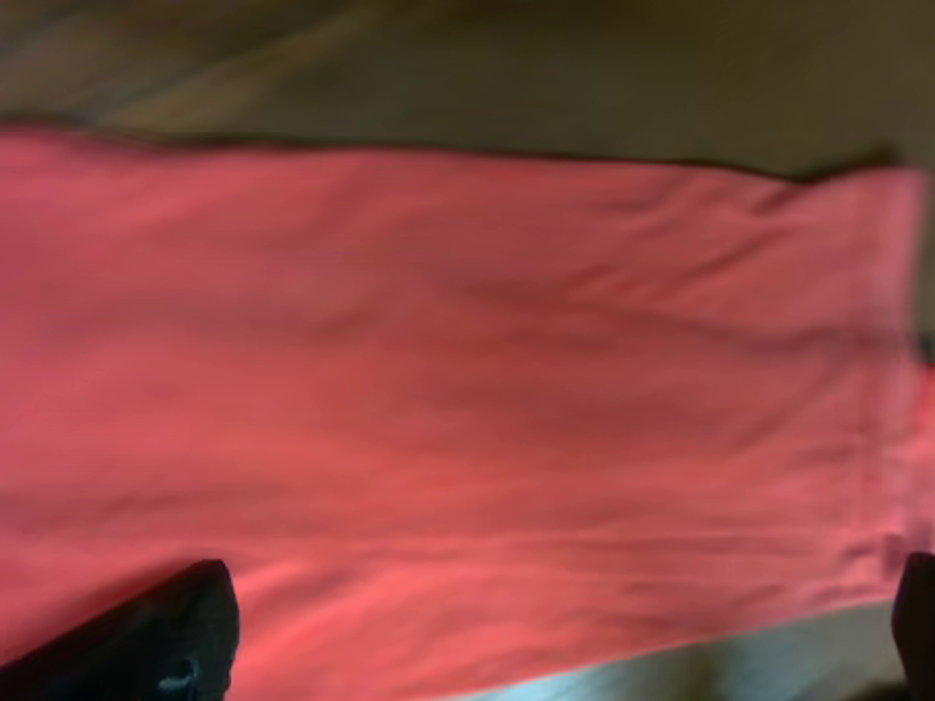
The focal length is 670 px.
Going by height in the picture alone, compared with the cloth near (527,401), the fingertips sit lower.
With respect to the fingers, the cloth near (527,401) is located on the left.
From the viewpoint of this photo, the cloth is 10 in away.
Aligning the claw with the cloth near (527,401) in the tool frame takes 1 in to the left and 2 in down.
